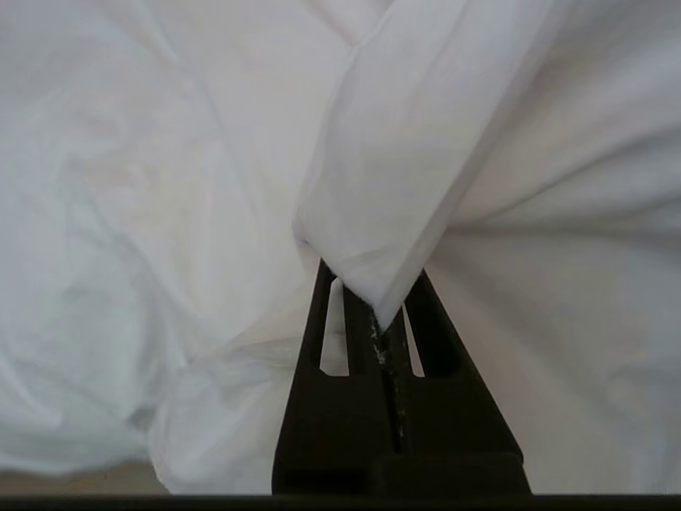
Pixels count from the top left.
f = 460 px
[INFO] camera range to the surface at <38, 277>: 43 cm
[INFO] depth reading for the surface at <245, 51>: 41 cm
[INFO] depth excess of the surface at <48, 475> over the surface at <286, 54>: 13 cm
[INFO] measured depth of the surface at <272, 49>: 40 cm
[INFO] point-to-point distance the surface at <157, 135>–the surface at <48, 475>: 41 cm
[INFO] depth reading for the surface at <139, 220>: 38 cm
[INFO] the surface at <157, 135> camera range: 42 cm
